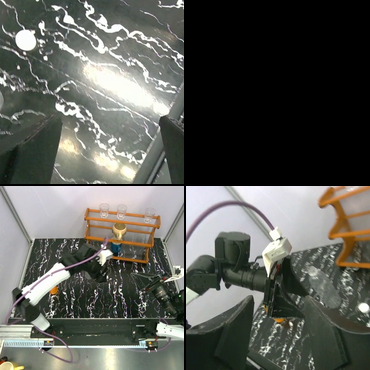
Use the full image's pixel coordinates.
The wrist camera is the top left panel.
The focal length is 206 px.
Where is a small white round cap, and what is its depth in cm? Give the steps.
Pixel: (26, 40)
Opposite edges: (15, 40), (37, 40)
Apparent size = 37 − 15 = 22 px
Physical size ≈ 3.6 cm
Depth = focal length × physical size ÷ apparent size = 206 × 3.6 ÷ 22 = 33.7 cm
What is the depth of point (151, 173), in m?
0.42
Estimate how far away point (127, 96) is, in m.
0.40
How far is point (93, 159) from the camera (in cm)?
39.1
